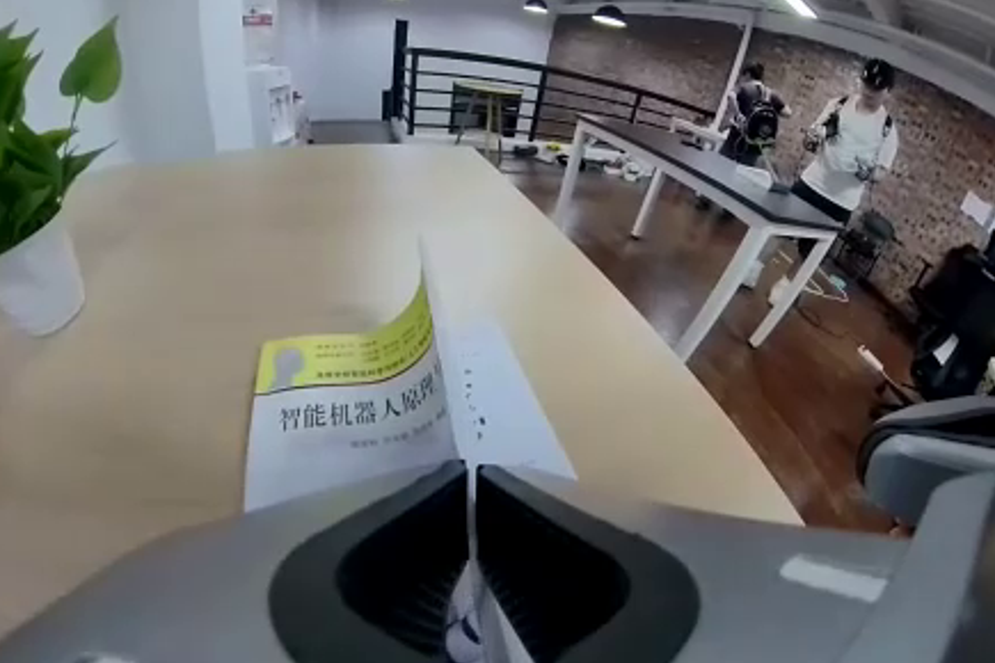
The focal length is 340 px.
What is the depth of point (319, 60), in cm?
442.4
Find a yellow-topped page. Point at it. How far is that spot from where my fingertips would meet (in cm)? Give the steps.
Where the fingertips would meet: pixel (489, 456), depth ≈ 11.0 cm
Yellow-topped page: pixel (335, 396), depth ≈ 20.7 cm
Ahead = object depth − fingertip depth = 20.7 − 11.0 = 9.7 cm
Right of the fingertips ≈ -9.2 cm
Down from the fingertips ≈ 0.9 cm
Straight-line distance = √(ahead² + right² + down²) = √(9.7² + (-9.2)² + 0.9²) = 13.4 cm
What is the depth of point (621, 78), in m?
5.10
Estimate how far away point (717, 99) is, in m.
3.78
